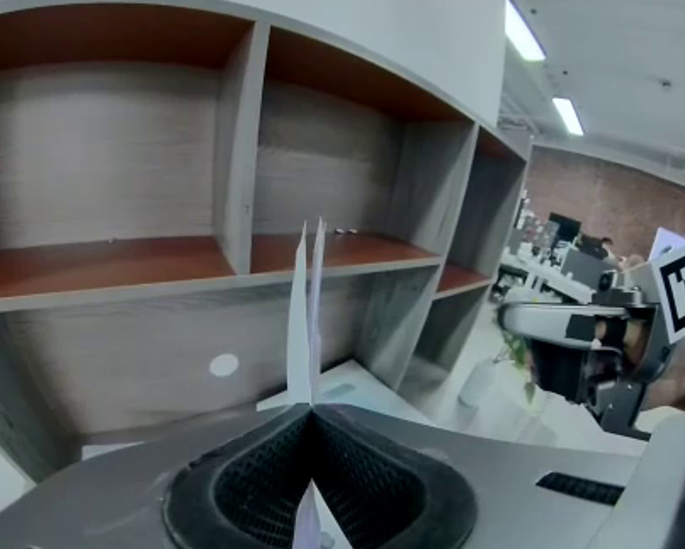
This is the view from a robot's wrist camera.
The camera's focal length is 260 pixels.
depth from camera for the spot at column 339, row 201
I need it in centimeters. 40.2
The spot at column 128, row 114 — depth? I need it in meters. 0.190
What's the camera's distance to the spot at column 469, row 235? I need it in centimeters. 60.4
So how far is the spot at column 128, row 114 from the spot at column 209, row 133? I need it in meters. 0.094
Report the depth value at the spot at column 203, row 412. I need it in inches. 15.7
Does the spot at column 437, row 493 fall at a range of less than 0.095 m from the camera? yes
